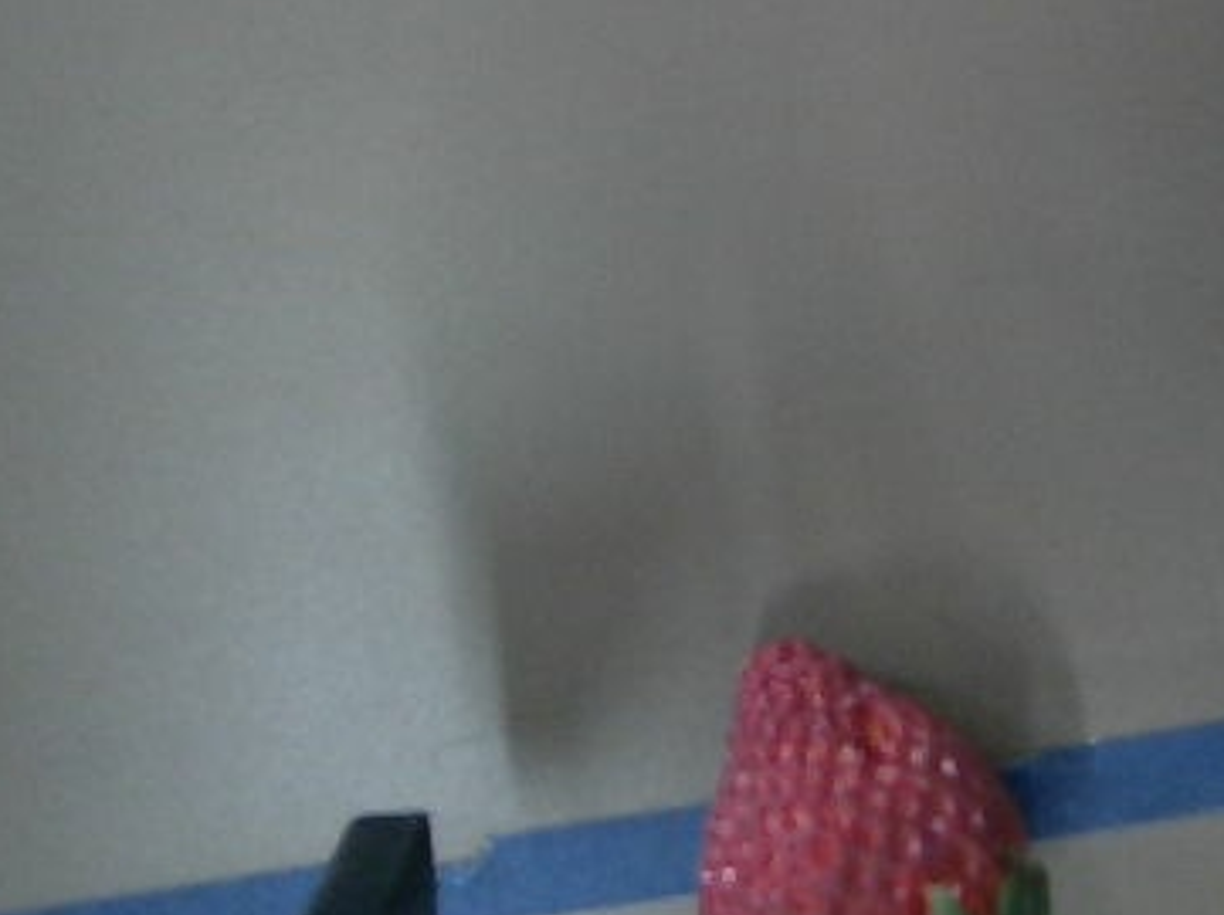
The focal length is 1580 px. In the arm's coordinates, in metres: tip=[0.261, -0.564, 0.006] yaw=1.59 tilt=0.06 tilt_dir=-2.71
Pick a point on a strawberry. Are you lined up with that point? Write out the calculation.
Strawberry: at (869, 886)
Spot straight below the gripper: (840, 864)
Offset right in the image ≈ 0.002 m
Offset up in the image ≈ 0.007 m
Image right, in the arm's axes = (cos(yaw), sin(yaw)) = (cos(1.59), sin(1.59)) = (-0.019, 1.000)
Image up, in the arm's axes = (-sin(yaw), cos(yaw)) = (-1.000, -0.019)
Move = offset right × image right + offset up × image up = 0.002 × (-0.019, 1.000) + 0.007 × (-1.000, -0.019) = (-0.007, 0.002) m
Goal = tip + move = (0.261, -0.564) + (-0.007, 0.002) = (0.254, -0.562) m
Length of the move = √((-0.007)² + 0.002²) = 0.007 m
Lined up (within 0.02 m)? 0.007 < 0.02, so yes
